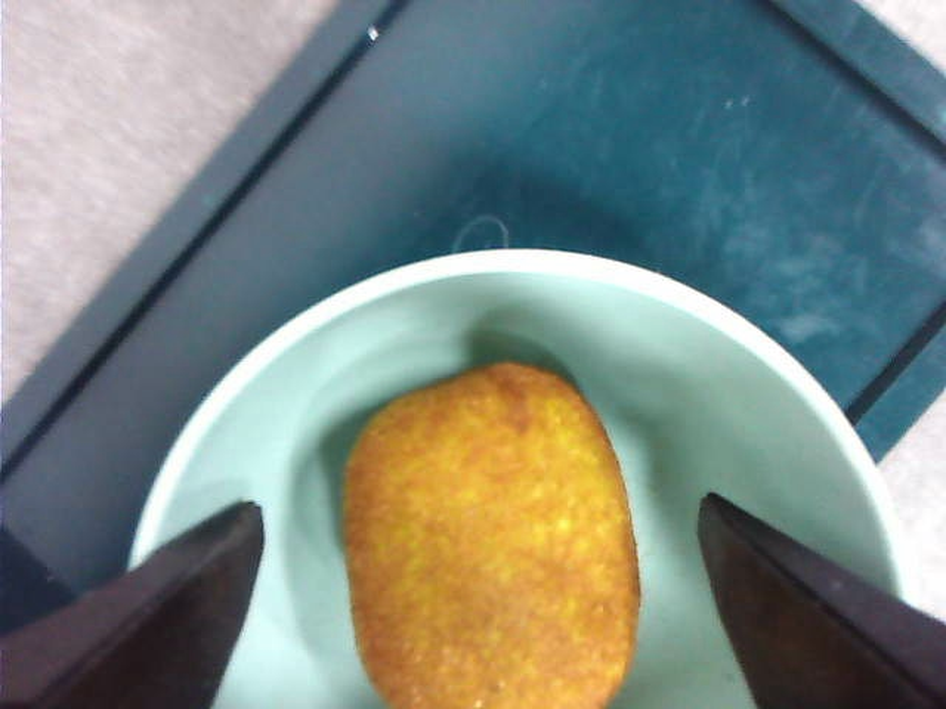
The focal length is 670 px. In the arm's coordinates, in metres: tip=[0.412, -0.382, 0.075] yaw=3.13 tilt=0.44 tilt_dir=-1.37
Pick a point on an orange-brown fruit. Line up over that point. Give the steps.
Orange-brown fruit: pixel (494, 538)
Going straight down, the gripper lands at: (489, 516)
Offset right in the image ≈ 0.001 m
Offset up in the image ≈ -0.003 m
Image right, in the arm's axes = (cos(yaw), sin(yaw)) = (cos(3.13), sin(3.13)) = (-1.000, 0.012)
Image up, in the arm's axes = (-sin(yaw), cos(yaw)) = (-0.012, -1.000)
Move = offset right × image right + offset up × image up = 0.001 × (-1.000, 0.012) + (-0.003) × (-0.012, -1.000) = (-0.001, 0.003) m
Target = tip + move = (0.412, -0.382) + (-0.001, 0.003) = (0.411, -0.379) m
Length of the move = √((-0.001)² + 0.003²) = 0.003 m
Already lined up (within 0.02 m)? 0.003 < 0.02, so yes
